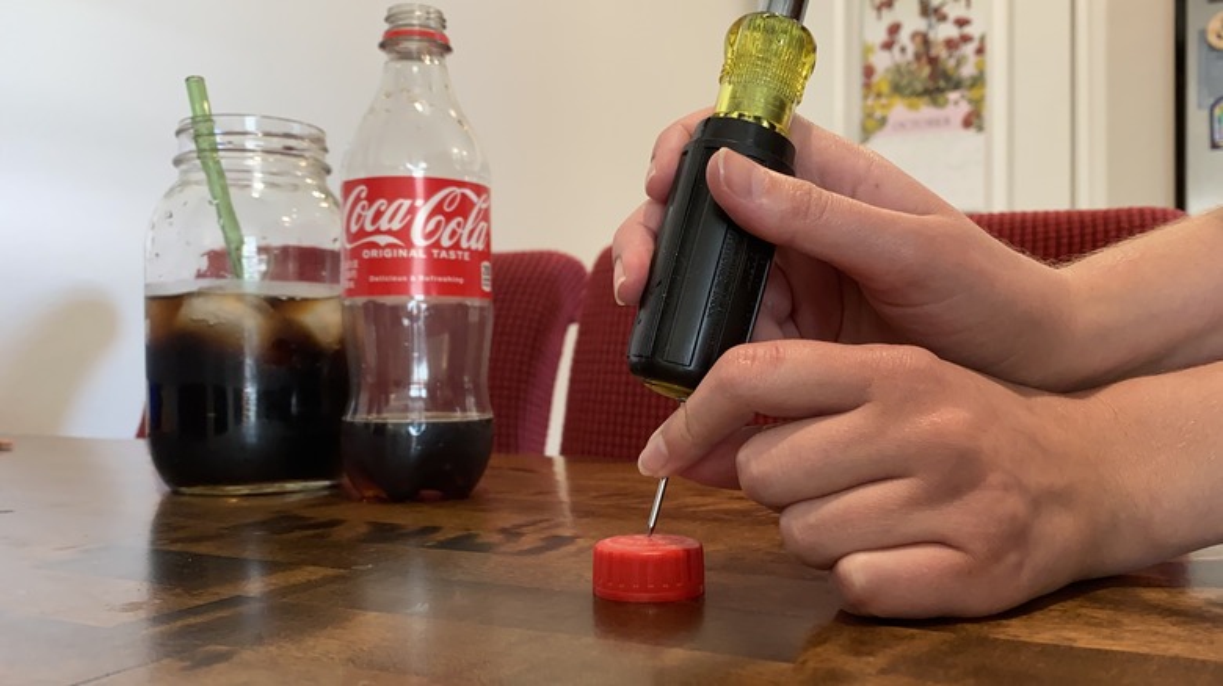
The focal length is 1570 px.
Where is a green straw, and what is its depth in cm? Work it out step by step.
Pixel: (215, 171)
Opposite edges: (192, 77), (240, 278)
Apparent span = √((240 − 192)² + (278 − 77)²) = 207 px
True span ≈ 8.6 cm
Distance from the camera = focal length × true span / apparent span = 1570 × 8.6 / 207 = 65.2 cm
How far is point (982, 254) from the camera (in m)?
0.457
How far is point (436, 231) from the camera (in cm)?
60.7
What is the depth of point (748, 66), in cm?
45.8
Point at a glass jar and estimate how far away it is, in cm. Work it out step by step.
Pixel: (245, 315)
Opposite edges: (242, 494), (251, 115)
Apparent span = √((251 − 242)² + (494 − 115)²) = 379 px
True span ≈ 15.7 cm
Distance from the camera = focal length × true span / apparent span = 1570 × 15.7 / 379 = 65.0 cm
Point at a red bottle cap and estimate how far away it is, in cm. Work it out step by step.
Pixel: (649, 569)
Opposite edges: (595, 569), (704, 569)
Apparent span = 704 − 595 = 109 px
True span ≈ 3.2 cm
Distance from the camera = focal length × true span / apparent span = 1570 × 3.2 / 109 = 46.1 cm
